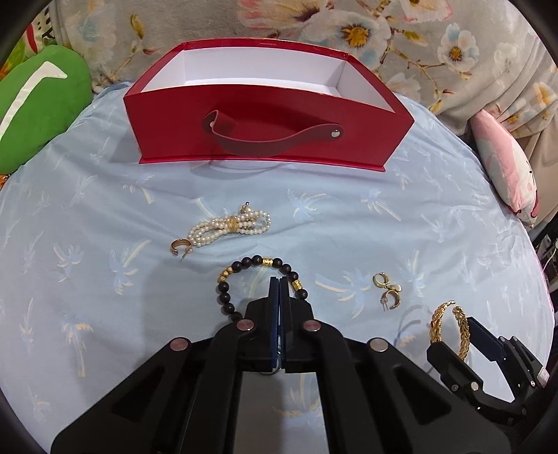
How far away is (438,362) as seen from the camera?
91 millimetres

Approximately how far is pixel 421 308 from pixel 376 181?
164 millimetres

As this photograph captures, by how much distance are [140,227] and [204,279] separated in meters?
0.08

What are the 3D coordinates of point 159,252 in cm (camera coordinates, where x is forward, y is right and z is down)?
(15.3, -9.5, 2.1)

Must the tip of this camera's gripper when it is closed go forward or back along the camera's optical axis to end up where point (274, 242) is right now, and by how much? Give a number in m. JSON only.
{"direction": "forward", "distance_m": 0.046}

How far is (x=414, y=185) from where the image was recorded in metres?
0.27

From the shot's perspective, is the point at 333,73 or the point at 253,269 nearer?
the point at 253,269

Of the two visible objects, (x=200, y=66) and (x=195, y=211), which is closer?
(x=195, y=211)

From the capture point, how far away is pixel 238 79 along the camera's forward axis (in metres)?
0.34

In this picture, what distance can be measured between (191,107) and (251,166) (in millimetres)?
91

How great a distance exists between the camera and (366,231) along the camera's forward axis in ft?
0.66

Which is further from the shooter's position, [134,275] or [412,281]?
[412,281]

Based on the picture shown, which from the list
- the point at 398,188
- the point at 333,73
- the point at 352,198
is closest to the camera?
the point at 352,198

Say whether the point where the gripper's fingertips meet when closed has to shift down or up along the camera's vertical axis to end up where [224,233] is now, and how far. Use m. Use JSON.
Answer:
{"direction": "up", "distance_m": 0.029}

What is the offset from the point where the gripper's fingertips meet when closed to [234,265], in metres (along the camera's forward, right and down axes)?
(0.026, -0.033, -0.006)

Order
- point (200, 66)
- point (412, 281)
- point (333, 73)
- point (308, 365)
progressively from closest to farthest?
point (308, 365), point (412, 281), point (200, 66), point (333, 73)

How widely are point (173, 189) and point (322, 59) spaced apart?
364 mm

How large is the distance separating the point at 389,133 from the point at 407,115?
0.04 m

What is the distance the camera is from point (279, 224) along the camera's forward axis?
189 mm

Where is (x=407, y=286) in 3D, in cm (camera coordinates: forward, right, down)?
(17.0, 12.1, 5.6)

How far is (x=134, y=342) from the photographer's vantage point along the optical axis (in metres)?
0.11

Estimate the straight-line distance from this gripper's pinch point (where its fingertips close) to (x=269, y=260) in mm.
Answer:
35

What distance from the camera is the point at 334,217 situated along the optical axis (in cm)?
20.4

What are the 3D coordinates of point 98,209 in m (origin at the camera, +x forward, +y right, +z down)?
(0.163, -0.185, -0.018)

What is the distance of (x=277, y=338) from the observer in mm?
75

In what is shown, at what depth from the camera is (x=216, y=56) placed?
0.958ft

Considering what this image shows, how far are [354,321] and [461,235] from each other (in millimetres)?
236
